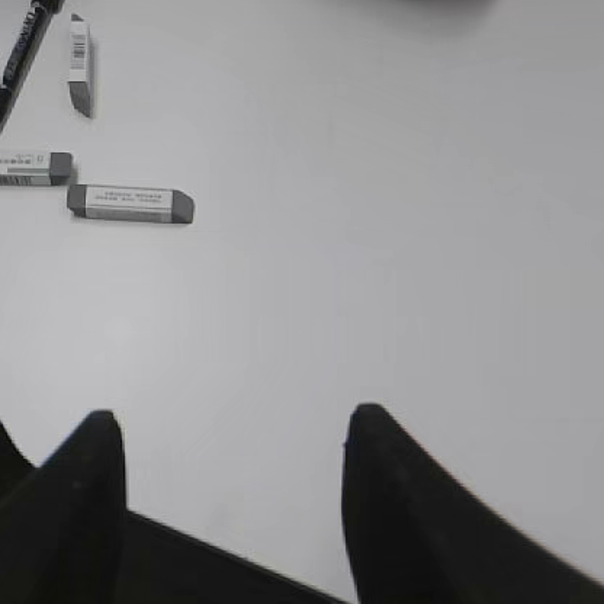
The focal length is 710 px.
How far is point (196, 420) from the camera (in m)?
0.328
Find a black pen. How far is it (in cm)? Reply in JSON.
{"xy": [26, 45], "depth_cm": 40.7}
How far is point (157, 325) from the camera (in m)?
0.348
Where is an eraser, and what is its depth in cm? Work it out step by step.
Pixel: (109, 202)
Edge pixels: (69, 200), (194, 207)
Size in pixels = sqrt((194 - 69)^2 + (207 - 200)^2) = 125 px
True size ≈ 6.4 cm
Depth = focal length * true size / size in pixels = 710 * 6.4 / 125 = 36.4 cm
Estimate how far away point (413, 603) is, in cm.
8.6
